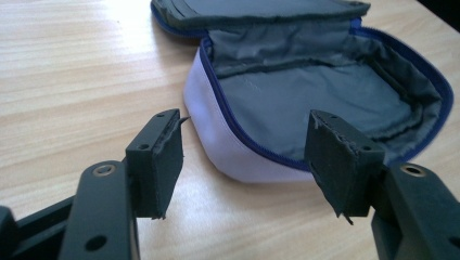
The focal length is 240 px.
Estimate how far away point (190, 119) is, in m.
0.176
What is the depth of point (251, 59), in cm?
21.2
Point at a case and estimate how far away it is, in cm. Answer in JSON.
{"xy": [291, 60], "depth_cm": 22.9}
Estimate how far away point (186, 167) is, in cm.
15.6
